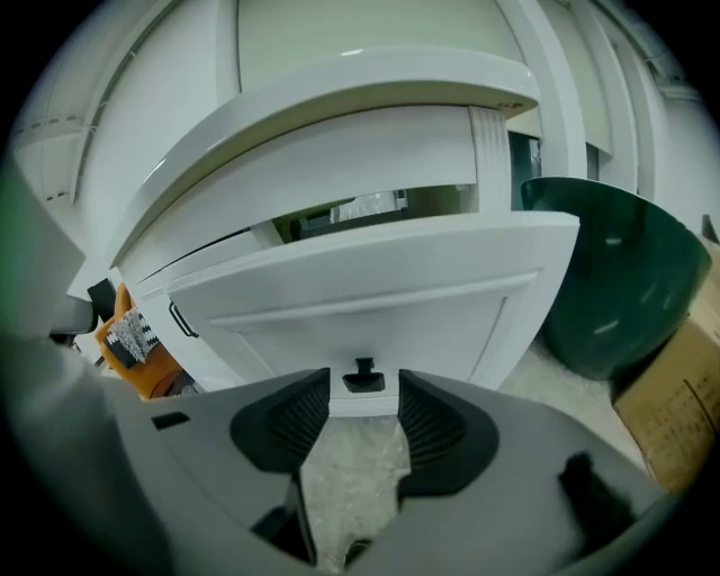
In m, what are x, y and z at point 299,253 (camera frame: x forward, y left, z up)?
(0.071, 0.027, 0.015)

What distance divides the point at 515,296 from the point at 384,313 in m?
0.08

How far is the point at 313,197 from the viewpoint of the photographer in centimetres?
17.4

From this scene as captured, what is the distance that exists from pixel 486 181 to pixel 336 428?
78.4cm

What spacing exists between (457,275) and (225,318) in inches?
5.85

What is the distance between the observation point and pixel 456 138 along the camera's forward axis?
0.13 meters

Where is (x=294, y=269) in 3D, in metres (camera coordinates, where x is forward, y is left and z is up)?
(0.074, 0.031, 0.008)

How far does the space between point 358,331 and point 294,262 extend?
0.180 feet

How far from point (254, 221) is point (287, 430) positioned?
224mm

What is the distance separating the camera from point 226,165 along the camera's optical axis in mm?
152

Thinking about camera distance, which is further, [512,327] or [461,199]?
[461,199]

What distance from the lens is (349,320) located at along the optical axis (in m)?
0.10

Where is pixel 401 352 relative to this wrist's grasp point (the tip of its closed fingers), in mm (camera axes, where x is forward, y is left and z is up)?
(3, -33, 9)

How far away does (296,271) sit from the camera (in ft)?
0.25

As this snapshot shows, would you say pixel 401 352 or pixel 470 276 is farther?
pixel 401 352

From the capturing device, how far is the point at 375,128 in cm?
13.5

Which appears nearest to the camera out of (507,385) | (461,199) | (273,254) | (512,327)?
(273,254)

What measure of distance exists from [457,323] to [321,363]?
9.8 centimetres

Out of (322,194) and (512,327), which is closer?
(512,327)

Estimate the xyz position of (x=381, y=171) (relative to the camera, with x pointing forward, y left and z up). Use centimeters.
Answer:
(15.8, -2.0, 12.1)

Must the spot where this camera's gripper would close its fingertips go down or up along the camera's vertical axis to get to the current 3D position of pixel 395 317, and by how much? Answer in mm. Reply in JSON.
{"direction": "up", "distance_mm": 35}

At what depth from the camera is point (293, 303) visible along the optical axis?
3.40 inches

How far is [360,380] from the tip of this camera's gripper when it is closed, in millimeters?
15

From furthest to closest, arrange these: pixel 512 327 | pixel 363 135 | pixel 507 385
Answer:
pixel 507 385 → pixel 363 135 → pixel 512 327

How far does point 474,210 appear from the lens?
17.4cm

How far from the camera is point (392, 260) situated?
60 mm

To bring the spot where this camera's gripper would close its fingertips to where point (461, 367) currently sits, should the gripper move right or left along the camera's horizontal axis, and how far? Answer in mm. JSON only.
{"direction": "right", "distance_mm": 86}
